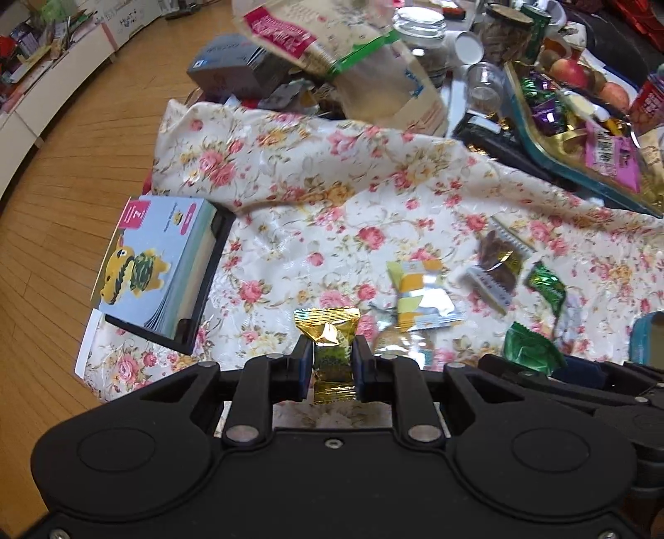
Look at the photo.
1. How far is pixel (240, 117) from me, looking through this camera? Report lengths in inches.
Roughly 10.9 in from the viewpoint.
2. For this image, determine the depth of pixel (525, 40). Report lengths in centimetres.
Around 30.7 cm.
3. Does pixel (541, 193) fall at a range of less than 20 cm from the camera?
no
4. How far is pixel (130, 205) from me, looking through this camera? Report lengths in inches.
Somewhere near 11.1 in.
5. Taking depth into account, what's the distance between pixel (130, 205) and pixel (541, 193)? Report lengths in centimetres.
~44.1 cm
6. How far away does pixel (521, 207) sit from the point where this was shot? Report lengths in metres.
Maybe 0.294 m.
